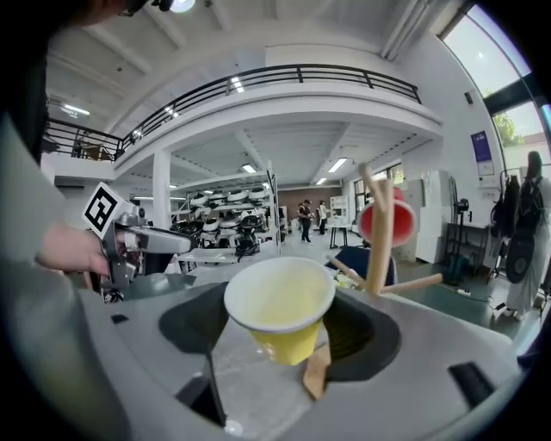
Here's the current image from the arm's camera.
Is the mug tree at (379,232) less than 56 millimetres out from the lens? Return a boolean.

false

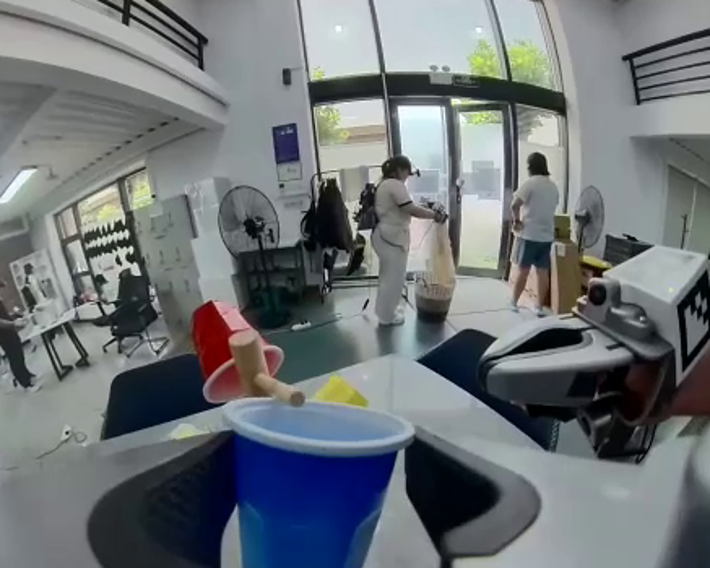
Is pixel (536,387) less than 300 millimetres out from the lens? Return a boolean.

true

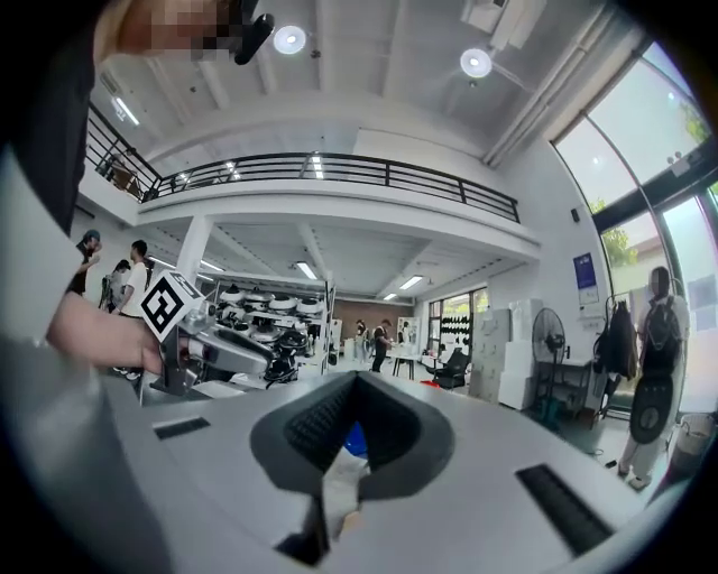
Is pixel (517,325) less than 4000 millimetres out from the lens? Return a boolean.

true

